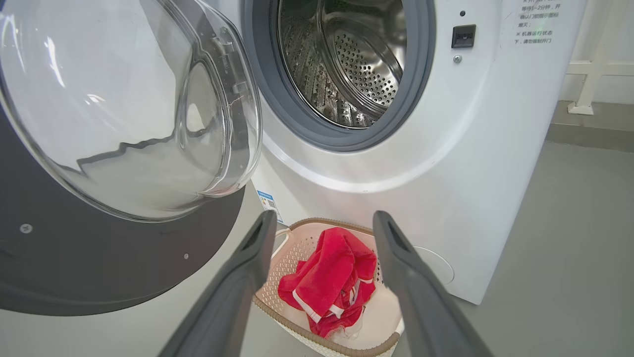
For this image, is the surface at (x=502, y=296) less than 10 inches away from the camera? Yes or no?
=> no
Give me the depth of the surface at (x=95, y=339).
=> Roughly 23.4 inches.
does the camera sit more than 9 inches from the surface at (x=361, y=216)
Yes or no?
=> yes
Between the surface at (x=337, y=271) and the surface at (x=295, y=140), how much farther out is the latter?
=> The surface at (x=295, y=140) sits 3.9 inches further back.
